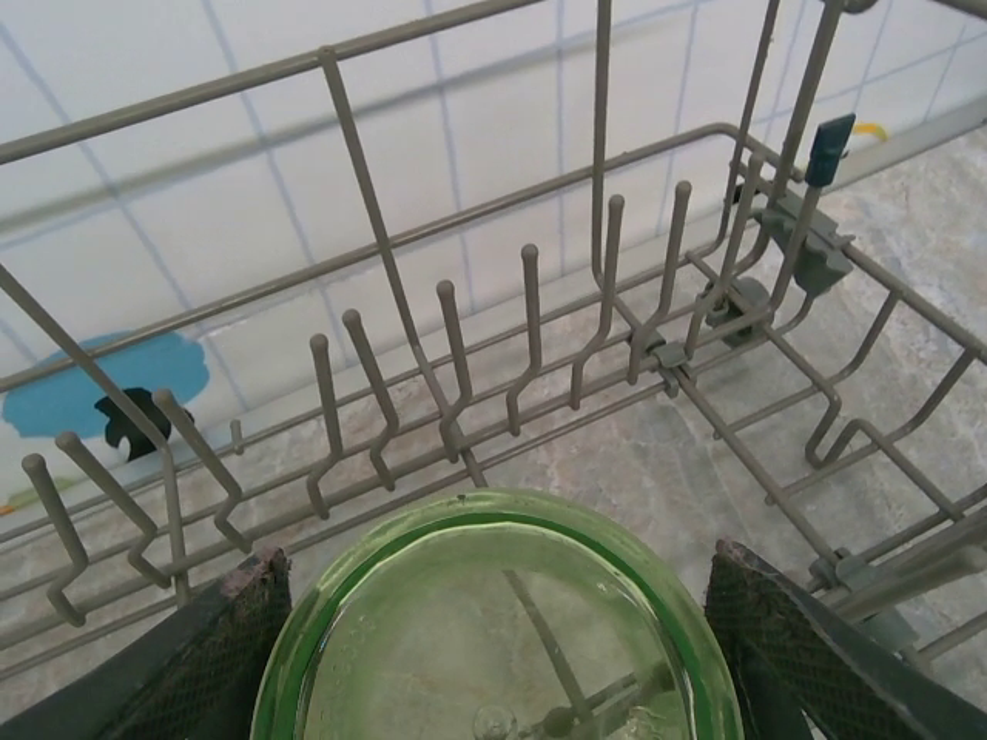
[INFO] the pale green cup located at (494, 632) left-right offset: Left 0.001m.
